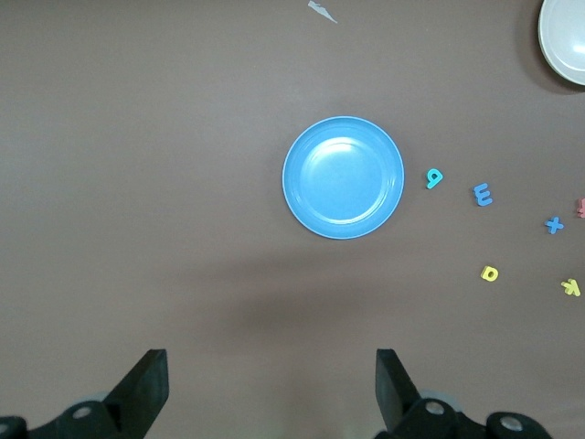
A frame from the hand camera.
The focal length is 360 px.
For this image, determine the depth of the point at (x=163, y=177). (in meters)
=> It's about 0.589 meters away.
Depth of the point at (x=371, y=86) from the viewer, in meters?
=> About 0.574 meters from the camera.
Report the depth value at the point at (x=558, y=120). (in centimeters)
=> Its depth is about 58.7 centimeters.
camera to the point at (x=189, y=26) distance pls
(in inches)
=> Estimated at 21.9 inches.
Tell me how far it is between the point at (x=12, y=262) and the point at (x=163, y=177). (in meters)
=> I'd say 0.304 meters.
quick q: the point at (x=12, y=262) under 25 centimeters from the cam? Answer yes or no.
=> no
